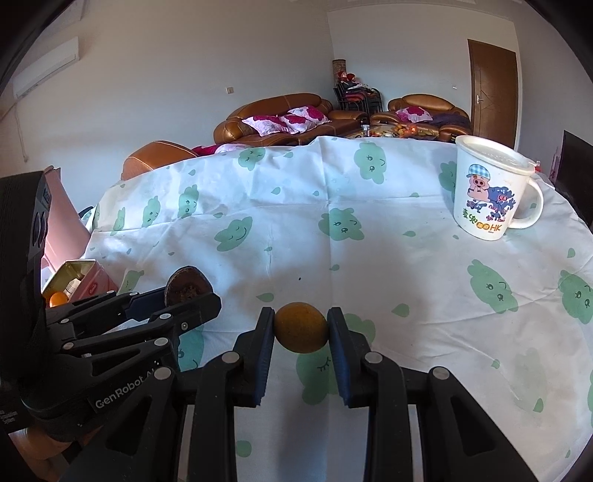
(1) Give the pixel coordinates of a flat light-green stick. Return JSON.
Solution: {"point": null}
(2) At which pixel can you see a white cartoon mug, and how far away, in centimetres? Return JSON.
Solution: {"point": [489, 192], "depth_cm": 15.7}
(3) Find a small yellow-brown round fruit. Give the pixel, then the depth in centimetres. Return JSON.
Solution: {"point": [301, 327], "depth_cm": 10.6}
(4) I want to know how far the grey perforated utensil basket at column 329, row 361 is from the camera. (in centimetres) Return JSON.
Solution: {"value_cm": null}
